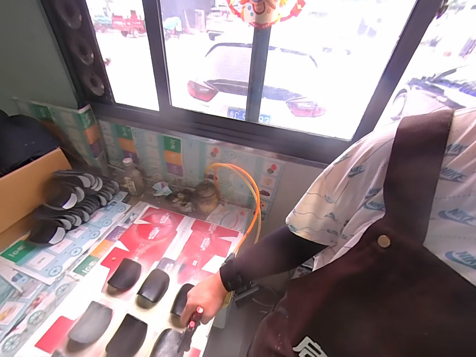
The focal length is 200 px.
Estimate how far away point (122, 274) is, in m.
0.688
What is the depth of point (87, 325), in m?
0.572
